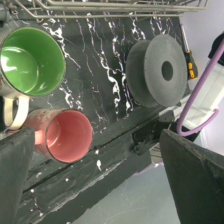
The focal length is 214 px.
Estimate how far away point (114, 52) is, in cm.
55.2
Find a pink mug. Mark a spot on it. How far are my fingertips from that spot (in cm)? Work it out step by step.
Where the fingertips would meet: at (96, 133), depth ≈ 14.9 cm
Pink mug: at (67, 135), depth ≈ 40.6 cm
Forward = object depth − fingertip depth = 40.6 − 14.9 = 25.7 cm
Right of the fingertips ≈ -5.9 cm
Down from the fingertips ≈ 3.5 cm
Straight-line distance = √(forward² + right² + down²) = √(25.7² + (-5.9)² + 3.5²) = 26.6 cm
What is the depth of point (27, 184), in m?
0.420
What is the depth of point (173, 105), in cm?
59.7
